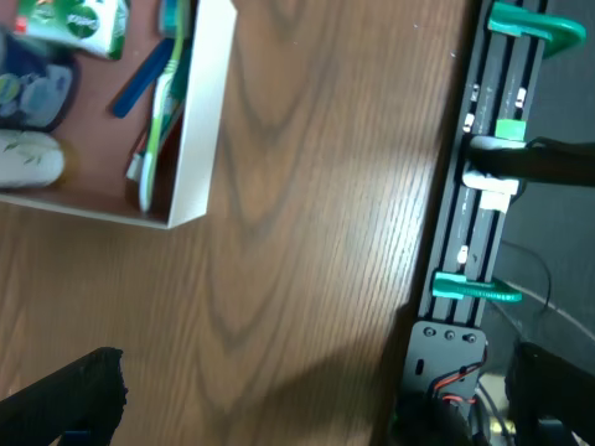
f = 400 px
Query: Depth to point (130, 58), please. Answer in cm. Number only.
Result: 37.7
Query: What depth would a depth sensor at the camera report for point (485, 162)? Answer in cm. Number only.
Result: 33.8
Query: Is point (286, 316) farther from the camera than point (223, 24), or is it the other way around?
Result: point (286, 316)
